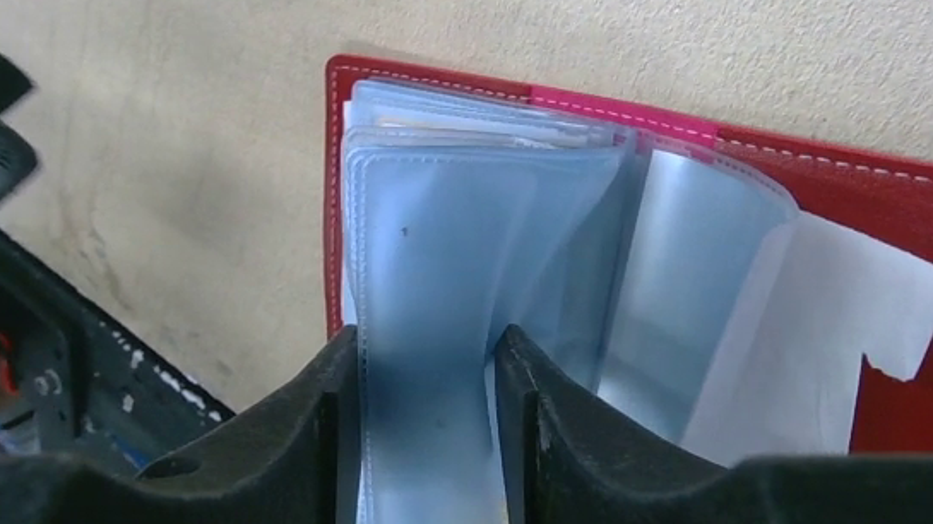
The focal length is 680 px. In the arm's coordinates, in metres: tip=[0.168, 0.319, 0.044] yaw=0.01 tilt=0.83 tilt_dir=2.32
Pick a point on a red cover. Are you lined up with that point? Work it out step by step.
Red cover: pixel (889, 173)
Where the gripper would land, going straight down: (432, 339)
Error right in the image ≈ 0.077 m
Error up in the image ≈ 0.040 m
Image right, in the arm's axes = (cos(yaw), sin(yaw)) = (cos(0.01), sin(0.01)) = (1.000, 0.010)
Image up, in the arm's axes = (-sin(yaw), cos(yaw)) = (-0.010, 1.000)
Move = error right × image right + error up × image up = 0.077 × (1.000, 0.010) + 0.040 × (-0.010, 1.000) = (0.077, 0.041) m
Goal = tip + move = (0.168, 0.319) + (0.077, 0.041) = (0.245, 0.360) m
Distance to move = √(0.077² + 0.041²) = 0.087 m
Lined up (within 0.02 m)? 0.087 ≥ 0.02, so no
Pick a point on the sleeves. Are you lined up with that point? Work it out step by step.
Sleeves: pixel (427, 259)
Where the gripper would land, going straight down: (432, 339)
Error right in the image ≈ 0.008 m
Error up in the image ≈ 0.023 m
Image right, in the arm's axes = (cos(yaw), sin(yaw)) = (cos(0.01), sin(0.01)) = (1.000, 0.010)
Image up, in the arm's axes = (-sin(yaw), cos(yaw)) = (-0.010, 1.000)
Move = error right × image right + error up × image up = 0.008 × (1.000, 0.010) + 0.023 × (-0.010, 1.000) = (0.008, 0.023) m
Goal = tip + move = (0.168, 0.319) + (0.008, 0.023) = (0.176, 0.342) m
Distance to move = √(0.008² + 0.023²) = 0.024 m
Lined up (within 0.02 m)? 0.024 ≥ 0.02, so no
